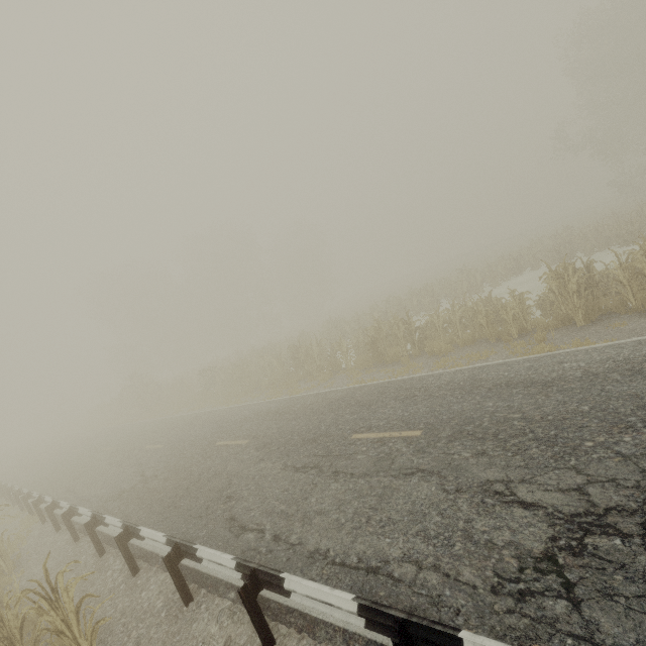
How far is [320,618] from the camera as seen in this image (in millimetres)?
3885

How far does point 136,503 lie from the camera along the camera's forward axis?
9.22 meters

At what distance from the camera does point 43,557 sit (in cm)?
871

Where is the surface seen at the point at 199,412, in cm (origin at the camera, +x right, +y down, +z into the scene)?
(-697, 504, 1822)

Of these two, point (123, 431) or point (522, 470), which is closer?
point (522, 470)

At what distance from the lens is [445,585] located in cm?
362

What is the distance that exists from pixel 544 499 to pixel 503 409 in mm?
2446

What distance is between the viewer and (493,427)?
5922 mm

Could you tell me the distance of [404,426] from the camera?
23.8 ft

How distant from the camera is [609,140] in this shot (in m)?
30.5

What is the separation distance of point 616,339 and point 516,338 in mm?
3066

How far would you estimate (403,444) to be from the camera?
6.56 m

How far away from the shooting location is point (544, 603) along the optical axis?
3092mm

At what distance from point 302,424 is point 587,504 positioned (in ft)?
23.5

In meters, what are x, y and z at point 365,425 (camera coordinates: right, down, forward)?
(1.07, 2.56, 8.06)

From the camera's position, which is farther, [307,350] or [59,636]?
[307,350]

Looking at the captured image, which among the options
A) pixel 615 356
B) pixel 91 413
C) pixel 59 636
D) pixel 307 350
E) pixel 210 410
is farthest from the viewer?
pixel 91 413

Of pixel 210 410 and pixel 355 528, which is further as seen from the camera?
pixel 210 410

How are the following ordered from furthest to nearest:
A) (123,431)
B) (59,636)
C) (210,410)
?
(123,431)
(210,410)
(59,636)

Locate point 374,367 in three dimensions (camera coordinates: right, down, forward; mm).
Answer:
(2195, 1897, 13641)

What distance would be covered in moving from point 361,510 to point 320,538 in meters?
0.77
